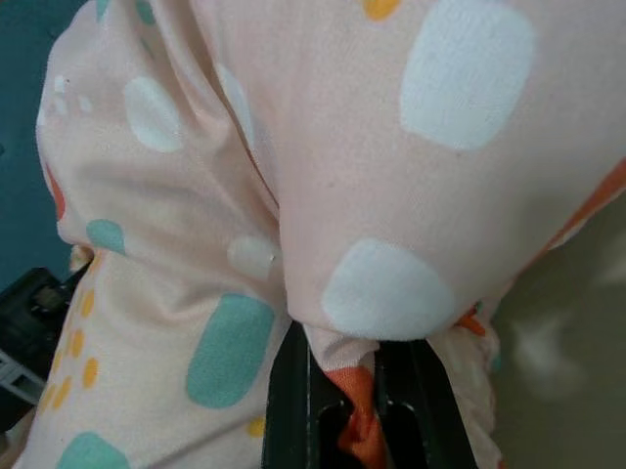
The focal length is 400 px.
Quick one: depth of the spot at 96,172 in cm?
About 9.8 centimetres.
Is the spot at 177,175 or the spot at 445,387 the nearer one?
The spot at 445,387.
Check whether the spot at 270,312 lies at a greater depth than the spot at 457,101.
Yes.
